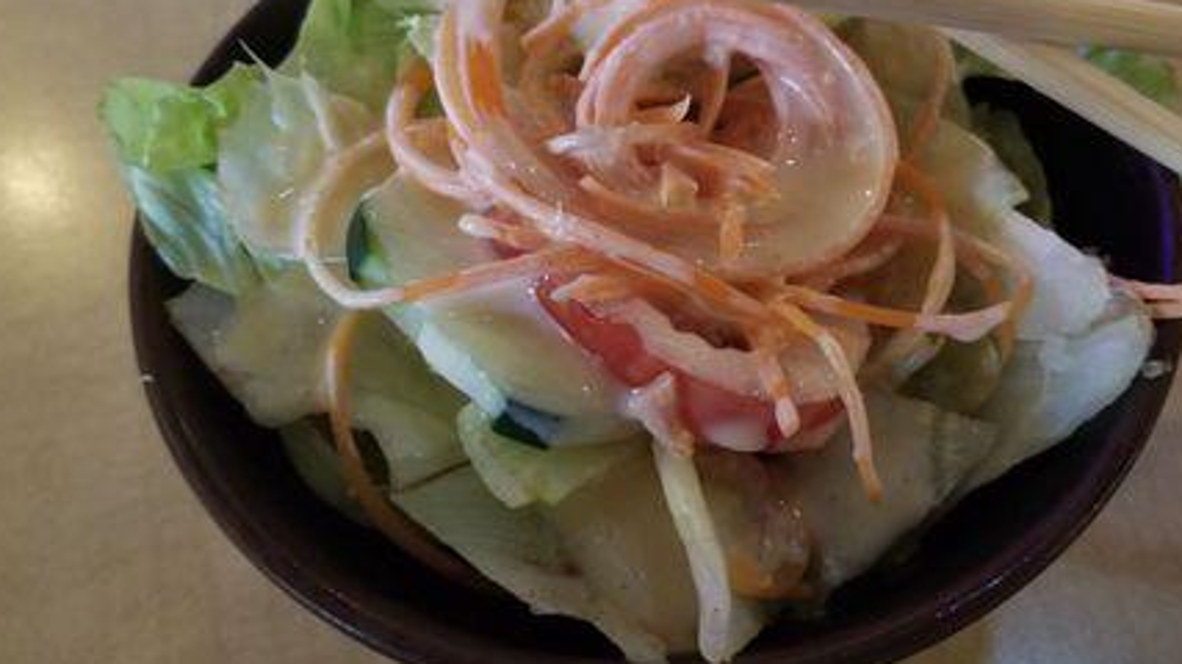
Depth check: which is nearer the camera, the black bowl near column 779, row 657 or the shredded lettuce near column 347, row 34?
black bowl
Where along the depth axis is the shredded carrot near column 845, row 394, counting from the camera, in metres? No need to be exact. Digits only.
0.18
